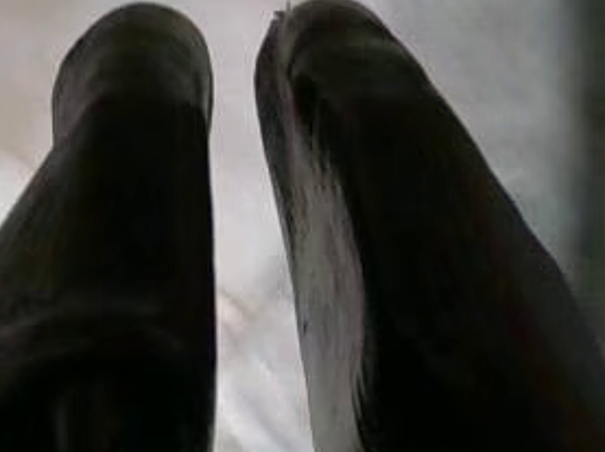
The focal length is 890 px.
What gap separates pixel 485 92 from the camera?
2.331 feet

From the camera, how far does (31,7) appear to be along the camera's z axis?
0.58m

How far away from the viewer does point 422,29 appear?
68.0 centimetres

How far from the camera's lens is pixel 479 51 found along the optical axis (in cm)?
69.9

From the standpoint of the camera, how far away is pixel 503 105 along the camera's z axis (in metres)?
0.72
